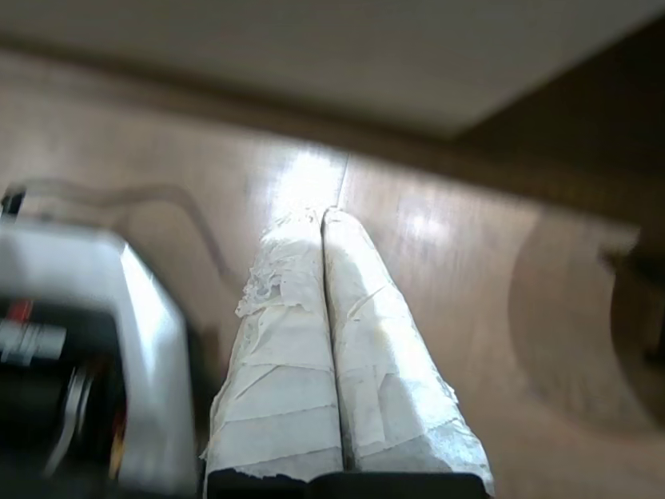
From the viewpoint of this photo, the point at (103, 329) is 25.8 inches away.
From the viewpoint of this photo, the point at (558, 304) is 38.7 inches away.
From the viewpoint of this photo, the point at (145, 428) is 26.1 inches away.
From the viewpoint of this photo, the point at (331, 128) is 36.7 inches away.
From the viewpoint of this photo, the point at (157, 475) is 25.9 inches away.
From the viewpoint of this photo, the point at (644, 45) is 39.7 inches away.
